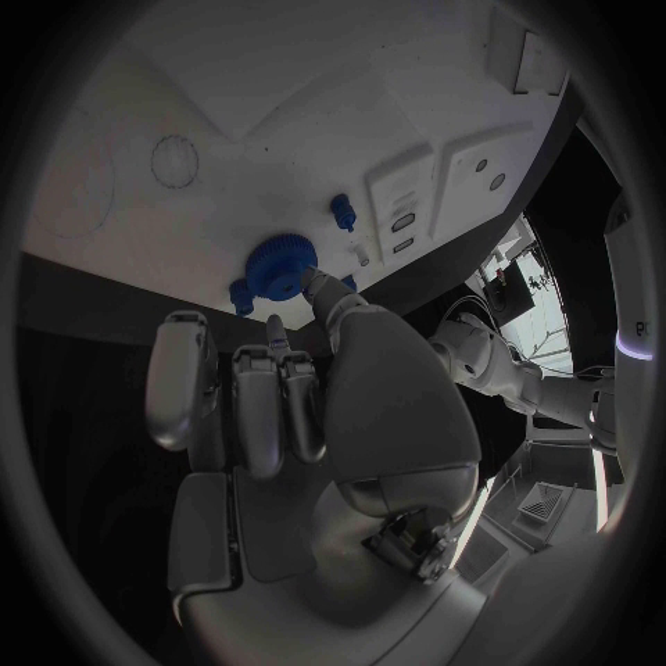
Query: Who's closer to the camera, the surface at (305,200) or the blue gear @ (283,264)? Tell me briefly.
Result: I'd say the surface at (305,200).
Query: So how far away from us is the surface at (269,149) in this picture? Tell me briefly.
Result: 7.2 cm or so.
Query: What depth would a depth sensor at the camera report for the surface at (246,214)? Tell me briefly.
Result: I'd estimate 9.9 cm.
Query: what is distance of the surface at (461,204) to the camera
Tell me briefly.
Result: I'd say 15.0 cm.
Query: So how far away from us is the surface at (181,262) in this picture? Tell me briefly.
Result: Somewhere near 10.2 cm.
Query: what is distance of the surface at (192,169) to the camera
Tell me briefly.
Result: The depth is 6.2 cm.
